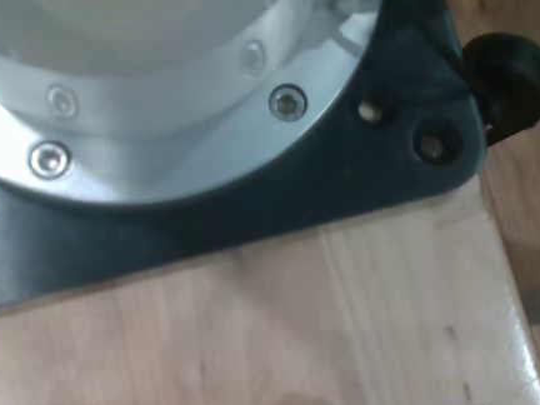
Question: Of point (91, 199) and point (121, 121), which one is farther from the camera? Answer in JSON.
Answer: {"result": "point (91, 199)"}

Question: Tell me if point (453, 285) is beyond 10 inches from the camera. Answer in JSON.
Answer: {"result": false}

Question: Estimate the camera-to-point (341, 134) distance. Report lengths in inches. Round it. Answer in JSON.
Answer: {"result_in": 7}

